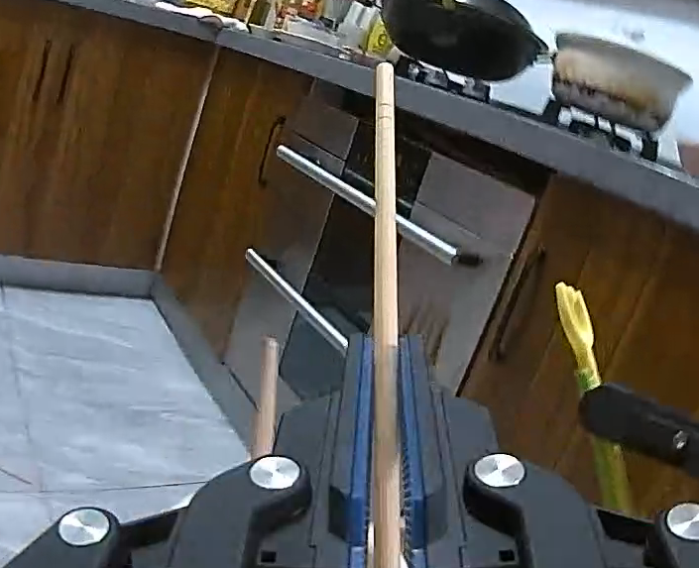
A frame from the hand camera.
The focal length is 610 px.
<question>Is the gap between the camera and the surface at (630, 373) smaller than 1000 mm? Yes or no?</question>
<answer>yes</answer>
<question>For the log: distance between the surface at (312, 300) and the surface at (436, 296) in millimeters? Roughly is fine. Reply in plain English.</question>
<answer>It's about 296 mm.</answer>
<question>Can you tell me which is farther away, the surface at (440, 277) or the surface at (139, 79)? Reply in plain English.</question>
<answer>The surface at (139, 79) is further away.</answer>
<question>delta depth the surface at (228, 247) vs the surface at (312, 300) in millimeters? Roughly is fine. Reply in plain English.</question>
<answer>About 261 mm.</answer>
